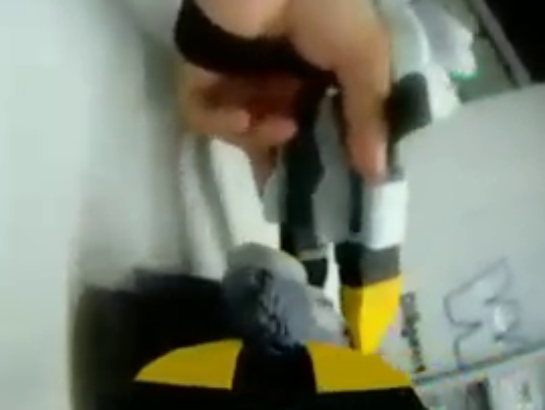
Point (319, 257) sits 23.3 cm from the camera.
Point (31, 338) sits 9.9 cm from the camera.
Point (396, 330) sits 252.9 cm from the camera.
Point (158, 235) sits 18.4 cm from the camera.
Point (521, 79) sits 307.3 cm from the camera.
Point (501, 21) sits 323.1 cm from the camera.
